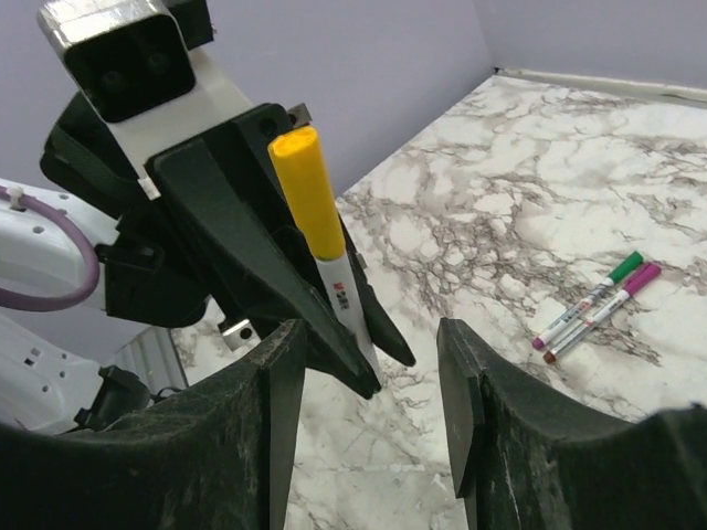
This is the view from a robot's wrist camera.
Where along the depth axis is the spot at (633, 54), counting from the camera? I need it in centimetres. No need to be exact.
63
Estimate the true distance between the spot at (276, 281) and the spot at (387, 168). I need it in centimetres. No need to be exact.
64
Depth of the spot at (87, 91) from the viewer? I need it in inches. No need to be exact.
7
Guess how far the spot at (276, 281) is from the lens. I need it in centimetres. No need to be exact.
18
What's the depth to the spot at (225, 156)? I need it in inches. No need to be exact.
8
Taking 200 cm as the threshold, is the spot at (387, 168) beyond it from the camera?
nope
